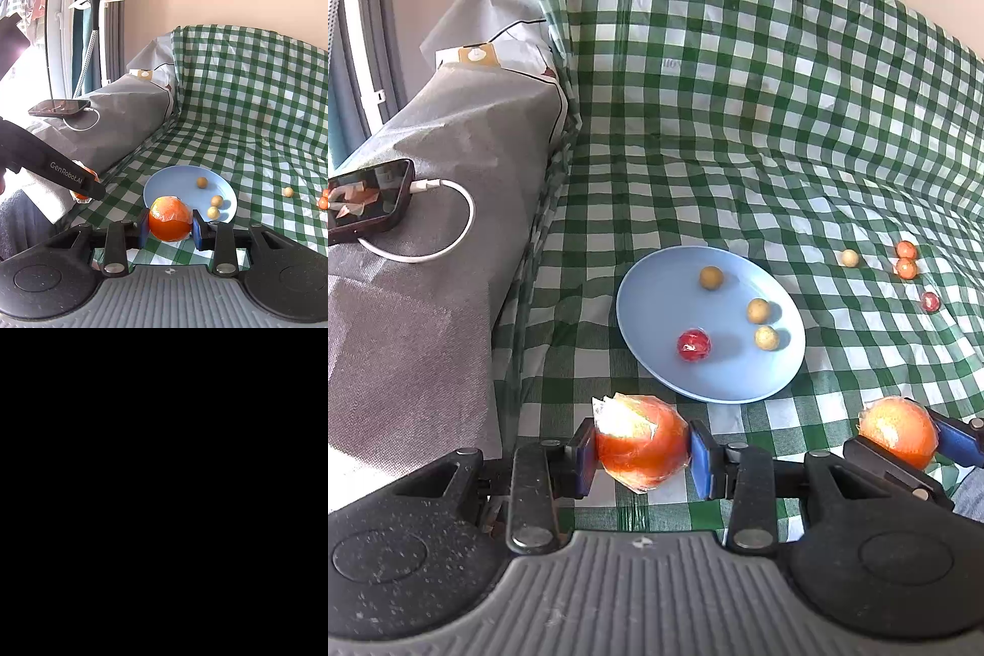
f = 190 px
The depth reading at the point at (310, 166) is 51.2 centimetres.
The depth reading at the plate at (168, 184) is 43.2 centimetres.
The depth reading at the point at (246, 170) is 50.0 centimetres.
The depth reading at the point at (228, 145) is 59.4 centimetres.
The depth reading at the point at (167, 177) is 44.2 centimetres.
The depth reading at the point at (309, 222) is 34.3 centimetres.
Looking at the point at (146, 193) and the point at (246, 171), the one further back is the point at (246, 171).
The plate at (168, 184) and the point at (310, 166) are 50.6 centimetres apart.
